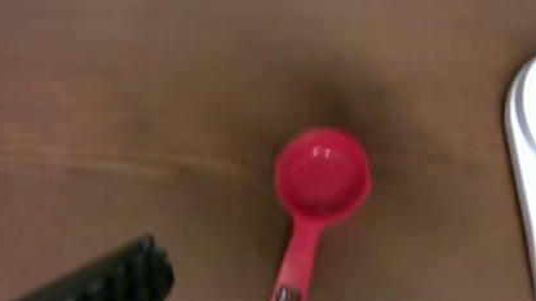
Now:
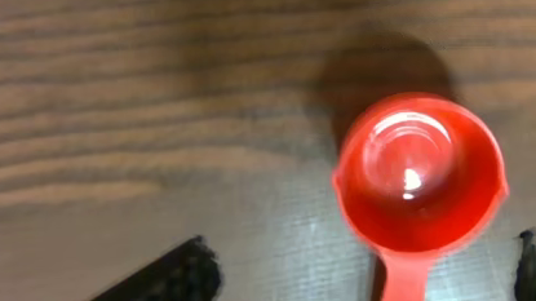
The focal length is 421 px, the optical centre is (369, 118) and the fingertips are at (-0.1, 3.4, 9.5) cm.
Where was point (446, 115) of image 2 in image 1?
[344, 149]
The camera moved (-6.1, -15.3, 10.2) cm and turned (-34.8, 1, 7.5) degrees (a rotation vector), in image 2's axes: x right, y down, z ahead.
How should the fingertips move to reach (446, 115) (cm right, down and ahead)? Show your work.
Match in image 1: (344, 149)
Lens distortion: small
Corrected for the turn = (344, 149) rotated by (34.8, -1, -7.5) degrees = (318, -126)
Disparity in y = -126 - 115 = -241 px
Pixels from centre = -126 - 118 = -244 px
Depth = (focal length * move down - pixels from centre * move ahead) / disparity = (421 * (-15.3) - (-244) * 10.2) / (-241) = (-6441.3 - (-2488.8)) / (-241) = -3952.5 / (-241) = 16.4 cm
Right of the camera = (x - centre x) * depth / focal length = (446 - 369) * 16.4 / 421 = 3.0 cm
Down from the camera = (y - centre y) * depth / focal length = (115 - 118) * 16.4 / 421 = -0.1 cm
From the fingertips = (right, down, depth) - fingertips = (3.0, -0.1, 16.4) - (-0.1, 3.4, 9.5) = (3.1, -3.5, 6.9) cm
Between the fingers? no
